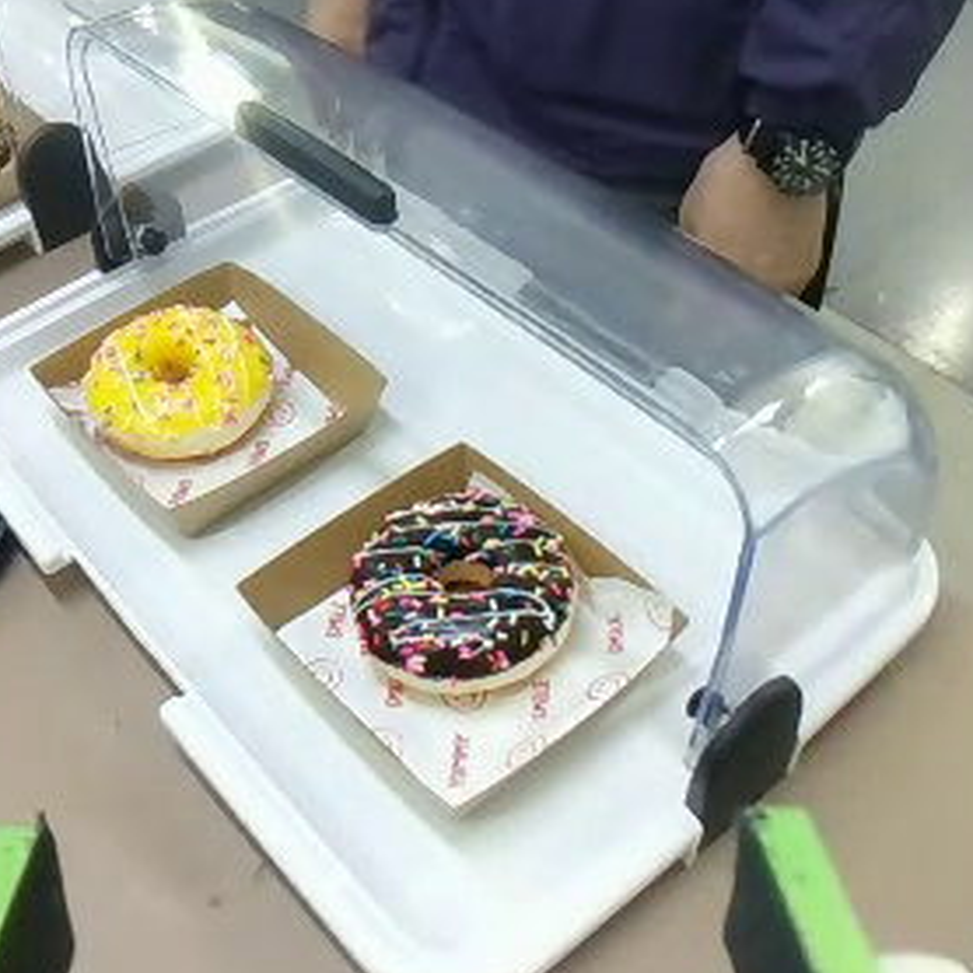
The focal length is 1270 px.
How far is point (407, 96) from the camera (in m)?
0.52
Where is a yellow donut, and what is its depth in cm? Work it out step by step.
Location: (180, 376)
Edge pixels: (85, 383), (271, 383)
Apparent size = 271 - 85 = 186 px
Physical size: about 9.3 cm
Distance = focal length * physical size / apparent size = 1270 * 9.3 / 186 = 63.5 cm
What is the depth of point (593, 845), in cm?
46.0
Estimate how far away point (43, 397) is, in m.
0.66
